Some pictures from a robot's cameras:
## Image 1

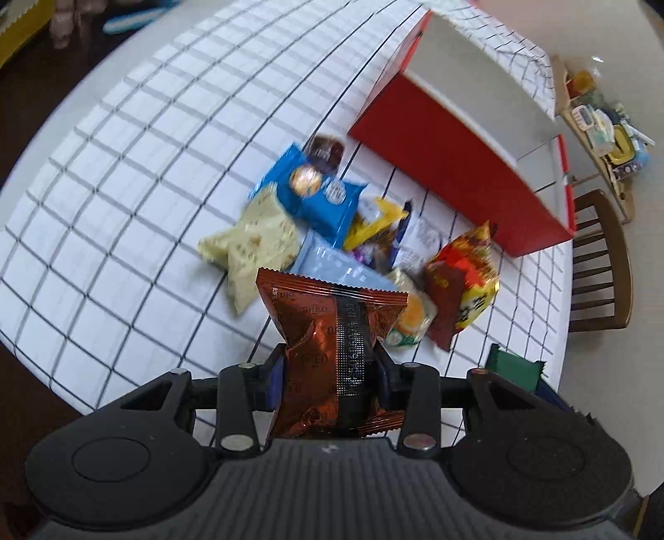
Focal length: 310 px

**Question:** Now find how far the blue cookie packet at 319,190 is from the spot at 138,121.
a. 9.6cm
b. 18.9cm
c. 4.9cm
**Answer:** b. 18.9cm

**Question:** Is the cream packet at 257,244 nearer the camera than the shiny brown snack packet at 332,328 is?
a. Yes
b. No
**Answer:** b. No

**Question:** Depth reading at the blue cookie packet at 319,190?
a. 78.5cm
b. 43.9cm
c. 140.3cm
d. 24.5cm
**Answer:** d. 24.5cm

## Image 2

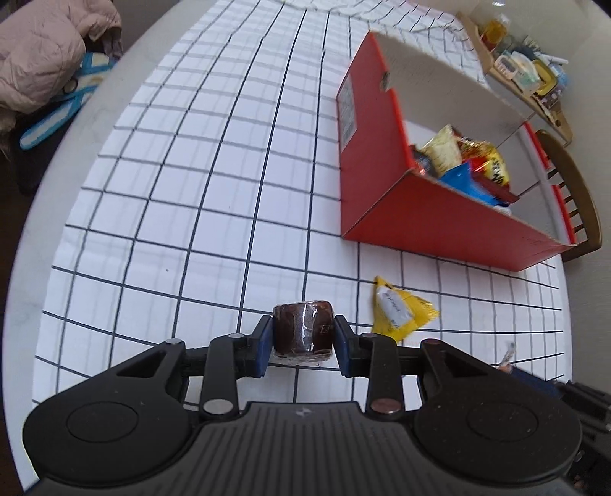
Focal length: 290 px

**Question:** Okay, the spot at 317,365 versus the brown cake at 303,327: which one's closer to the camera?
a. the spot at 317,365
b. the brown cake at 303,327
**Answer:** b. the brown cake at 303,327

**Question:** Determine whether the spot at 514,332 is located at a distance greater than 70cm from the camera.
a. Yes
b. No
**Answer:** b. No

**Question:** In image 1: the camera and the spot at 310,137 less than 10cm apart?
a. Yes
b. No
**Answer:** b. No

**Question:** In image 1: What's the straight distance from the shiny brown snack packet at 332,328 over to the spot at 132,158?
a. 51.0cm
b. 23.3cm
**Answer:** b. 23.3cm

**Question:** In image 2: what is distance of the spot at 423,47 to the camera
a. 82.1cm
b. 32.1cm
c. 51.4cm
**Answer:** c. 51.4cm

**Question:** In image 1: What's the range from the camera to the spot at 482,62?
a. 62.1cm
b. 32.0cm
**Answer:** b. 32.0cm

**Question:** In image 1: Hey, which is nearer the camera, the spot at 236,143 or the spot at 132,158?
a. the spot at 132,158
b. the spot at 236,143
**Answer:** a. the spot at 132,158

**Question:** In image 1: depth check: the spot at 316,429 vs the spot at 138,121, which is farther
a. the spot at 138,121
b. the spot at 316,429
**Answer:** a. the spot at 138,121

